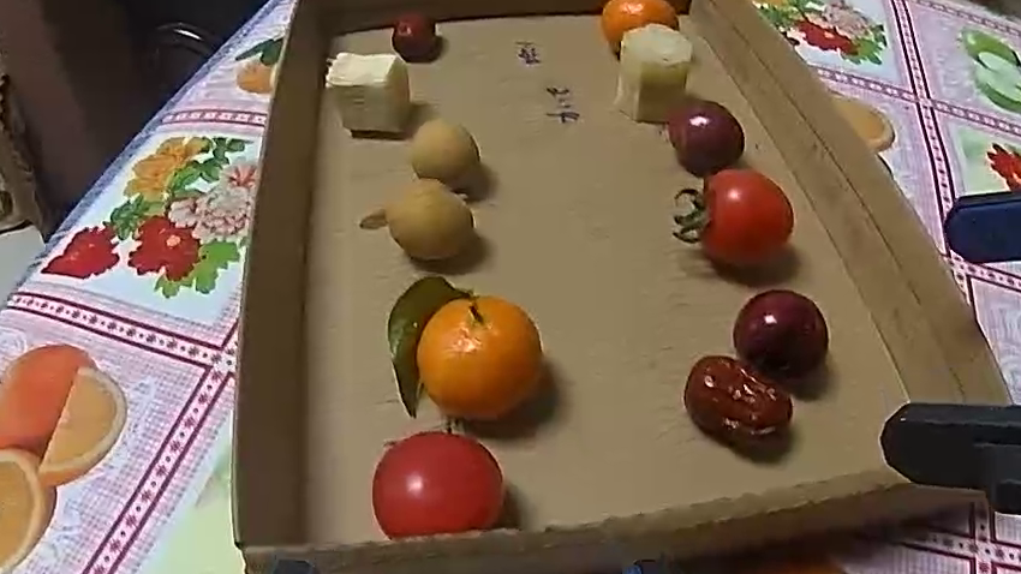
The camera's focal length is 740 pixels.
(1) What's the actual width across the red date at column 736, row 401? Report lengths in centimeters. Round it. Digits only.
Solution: 2
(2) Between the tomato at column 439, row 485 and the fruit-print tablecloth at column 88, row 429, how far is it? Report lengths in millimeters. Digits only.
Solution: 130
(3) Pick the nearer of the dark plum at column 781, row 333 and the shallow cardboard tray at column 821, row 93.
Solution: dark plum
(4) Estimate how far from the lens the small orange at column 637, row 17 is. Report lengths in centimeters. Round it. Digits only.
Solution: 30
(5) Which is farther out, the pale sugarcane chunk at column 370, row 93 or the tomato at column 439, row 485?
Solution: pale sugarcane chunk
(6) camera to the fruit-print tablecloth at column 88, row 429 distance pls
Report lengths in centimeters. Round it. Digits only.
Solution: 22
